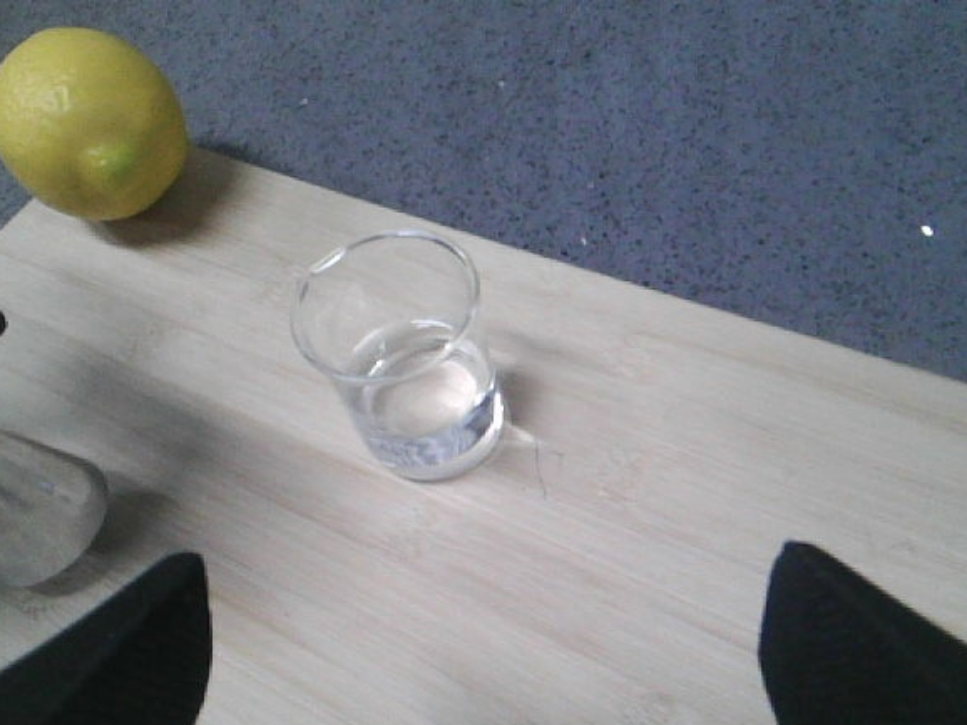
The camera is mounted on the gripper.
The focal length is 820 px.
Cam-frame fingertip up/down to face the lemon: up
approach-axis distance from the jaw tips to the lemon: 19.0 cm
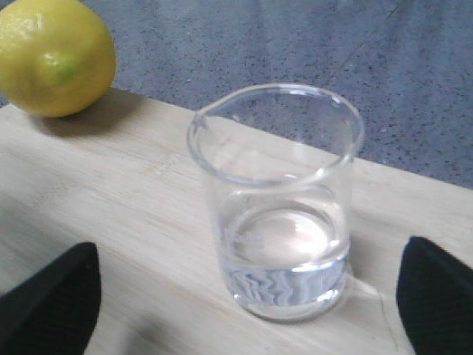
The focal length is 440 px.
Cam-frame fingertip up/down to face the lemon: up
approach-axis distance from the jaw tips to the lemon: 11.5 cm
